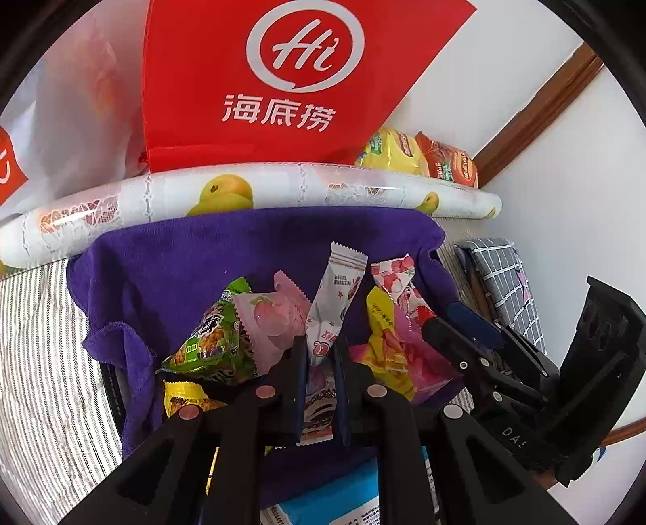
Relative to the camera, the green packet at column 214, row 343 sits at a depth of 12 centimeters.
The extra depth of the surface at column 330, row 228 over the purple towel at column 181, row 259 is 6 centimeters.
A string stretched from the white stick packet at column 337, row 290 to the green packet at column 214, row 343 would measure 7 centimeters.
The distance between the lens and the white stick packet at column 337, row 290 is 11 centimeters.
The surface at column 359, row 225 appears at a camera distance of 24 centimeters.
